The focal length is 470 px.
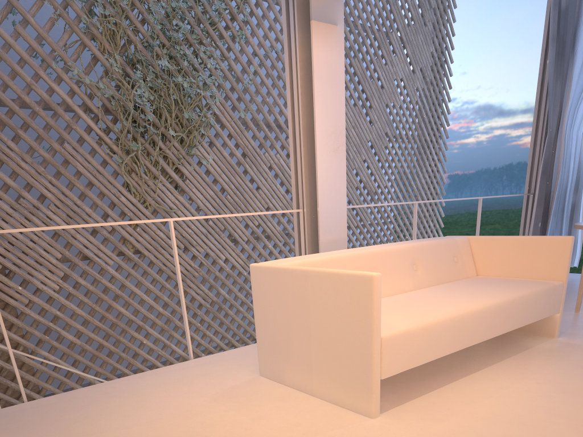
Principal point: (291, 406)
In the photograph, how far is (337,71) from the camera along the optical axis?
1684mm

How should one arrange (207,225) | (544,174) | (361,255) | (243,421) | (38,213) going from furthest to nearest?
1. (207,225)
2. (544,174)
3. (38,213)
4. (361,255)
5. (243,421)

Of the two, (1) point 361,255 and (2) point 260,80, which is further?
(2) point 260,80

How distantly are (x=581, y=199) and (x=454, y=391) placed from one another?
2215 mm

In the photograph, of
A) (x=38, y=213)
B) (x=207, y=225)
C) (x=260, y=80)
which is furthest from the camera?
(x=260, y=80)

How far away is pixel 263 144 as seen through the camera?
3.41m

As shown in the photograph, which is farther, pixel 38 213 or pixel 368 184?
pixel 368 184

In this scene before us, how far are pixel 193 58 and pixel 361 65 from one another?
170 cm

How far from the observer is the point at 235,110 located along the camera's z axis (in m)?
3.25

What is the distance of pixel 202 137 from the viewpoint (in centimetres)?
312

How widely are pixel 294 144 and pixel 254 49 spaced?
6.53ft

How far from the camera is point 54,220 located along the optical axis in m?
2.57

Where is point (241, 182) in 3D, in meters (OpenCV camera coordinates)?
(-0.36, -1.60, 3.35)

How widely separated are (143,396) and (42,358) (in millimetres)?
3202

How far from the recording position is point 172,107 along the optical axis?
2.88 meters

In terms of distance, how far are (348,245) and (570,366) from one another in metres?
3.22

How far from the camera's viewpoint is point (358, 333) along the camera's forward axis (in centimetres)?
111

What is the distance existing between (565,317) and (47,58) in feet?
9.15

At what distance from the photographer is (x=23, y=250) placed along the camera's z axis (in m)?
2.50

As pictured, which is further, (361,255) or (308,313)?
(361,255)

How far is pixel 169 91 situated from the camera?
9.18 ft

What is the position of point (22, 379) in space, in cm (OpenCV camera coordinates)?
(-157, -16, 273)

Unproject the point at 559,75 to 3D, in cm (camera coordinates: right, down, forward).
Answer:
(145, -179, 253)
